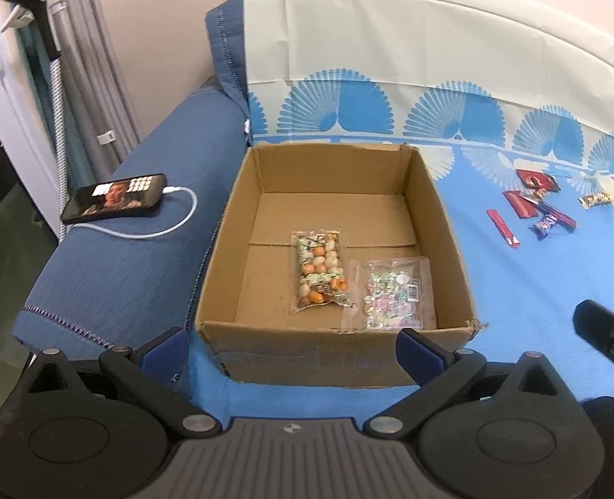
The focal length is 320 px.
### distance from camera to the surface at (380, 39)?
The surface at (380, 39) has a depth from the camera of 57.7 centimeters.

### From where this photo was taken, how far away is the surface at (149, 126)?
The surface at (149, 126) lies at roughly 98.0 centimeters from the camera.

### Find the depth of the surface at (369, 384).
The distance between the lens and the surface at (369, 384) is 35.7 centimeters.

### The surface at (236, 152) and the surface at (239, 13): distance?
distance from the surface at (236, 152) to the surface at (239, 13) is roughly 33.8 centimeters

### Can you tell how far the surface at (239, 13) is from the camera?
From the viewpoint of this photo, the surface at (239, 13) is 55.7 centimeters away.

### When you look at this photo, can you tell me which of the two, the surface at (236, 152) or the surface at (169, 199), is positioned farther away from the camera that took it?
Of the surface at (236, 152) and the surface at (169, 199), the camera is farther from the surface at (236, 152).

